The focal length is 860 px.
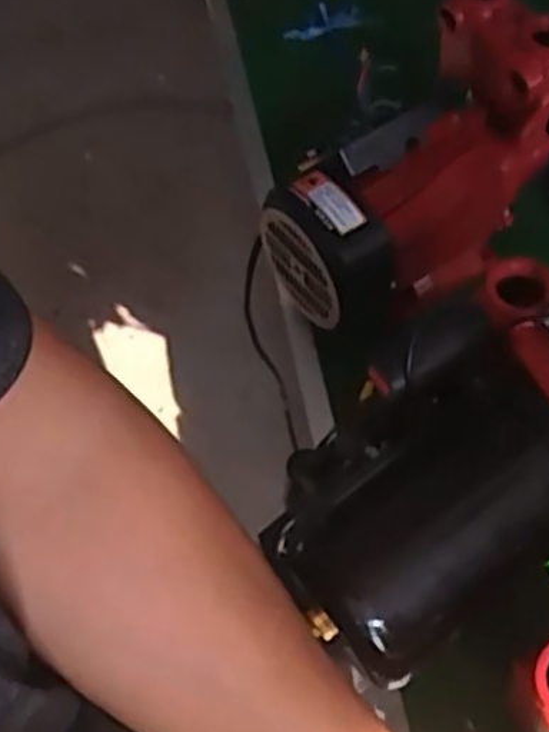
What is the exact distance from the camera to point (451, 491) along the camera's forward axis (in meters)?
0.453

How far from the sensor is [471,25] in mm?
638

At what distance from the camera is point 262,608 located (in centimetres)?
35.1

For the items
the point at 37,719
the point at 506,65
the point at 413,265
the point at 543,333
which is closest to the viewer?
the point at 37,719

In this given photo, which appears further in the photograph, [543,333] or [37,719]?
[543,333]

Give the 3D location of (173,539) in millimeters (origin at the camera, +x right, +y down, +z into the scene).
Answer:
(-37, 66, 331)

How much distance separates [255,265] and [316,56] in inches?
9.83

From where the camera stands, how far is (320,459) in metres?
0.595

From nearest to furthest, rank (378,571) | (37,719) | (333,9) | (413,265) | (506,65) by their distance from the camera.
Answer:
(37,719) < (378,571) < (506,65) < (413,265) < (333,9)

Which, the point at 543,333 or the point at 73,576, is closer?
the point at 73,576

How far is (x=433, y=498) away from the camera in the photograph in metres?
0.456

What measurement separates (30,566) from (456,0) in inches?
20.29

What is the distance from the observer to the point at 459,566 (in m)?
0.404

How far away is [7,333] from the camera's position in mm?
303

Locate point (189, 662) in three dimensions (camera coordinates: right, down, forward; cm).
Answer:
(-3.1, 11.3, 33.3)

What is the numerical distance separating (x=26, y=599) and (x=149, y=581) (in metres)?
0.043

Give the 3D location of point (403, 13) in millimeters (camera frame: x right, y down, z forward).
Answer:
(135, -364, 887)

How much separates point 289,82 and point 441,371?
2.007 feet

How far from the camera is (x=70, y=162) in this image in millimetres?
2116

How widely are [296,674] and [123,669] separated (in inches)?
2.71

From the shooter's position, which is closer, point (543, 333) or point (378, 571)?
point (378, 571)

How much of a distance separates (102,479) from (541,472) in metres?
0.227

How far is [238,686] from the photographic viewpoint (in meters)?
0.340
